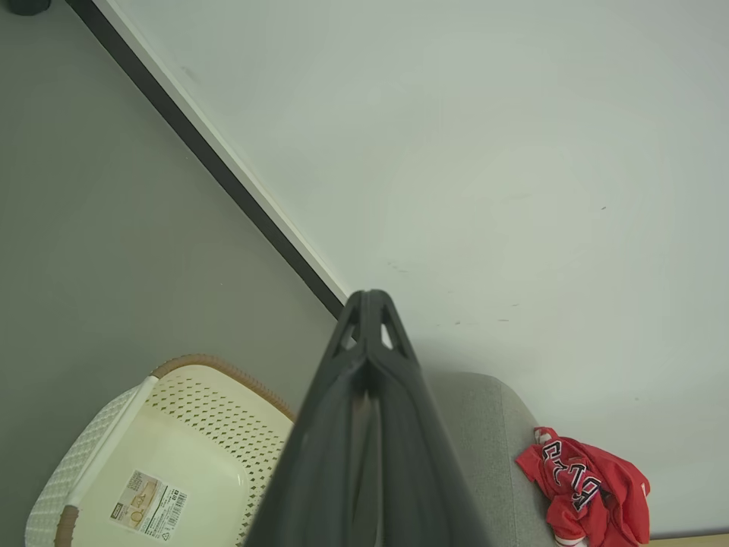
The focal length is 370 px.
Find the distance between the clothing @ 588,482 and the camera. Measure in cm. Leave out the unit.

53.1

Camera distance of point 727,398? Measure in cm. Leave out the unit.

80.2

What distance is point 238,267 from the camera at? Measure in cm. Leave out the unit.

67.5

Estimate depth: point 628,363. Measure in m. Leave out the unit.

0.794

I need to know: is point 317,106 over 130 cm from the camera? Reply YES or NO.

NO

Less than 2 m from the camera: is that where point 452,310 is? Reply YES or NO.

YES

